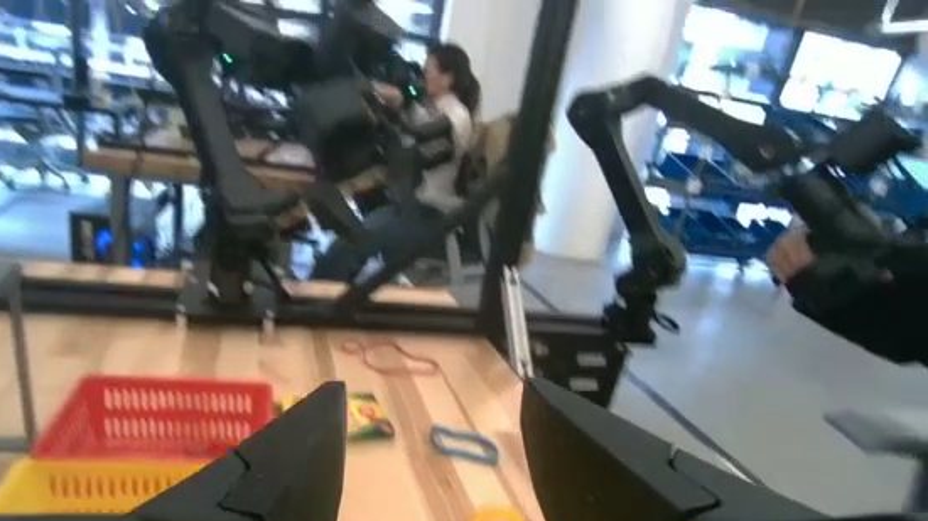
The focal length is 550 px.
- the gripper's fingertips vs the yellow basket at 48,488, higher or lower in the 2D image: higher
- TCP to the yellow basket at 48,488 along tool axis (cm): 19
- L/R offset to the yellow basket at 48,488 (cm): left 23
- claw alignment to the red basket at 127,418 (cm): left 23, then down 19
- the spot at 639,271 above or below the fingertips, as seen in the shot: above
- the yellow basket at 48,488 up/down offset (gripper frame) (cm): down 17
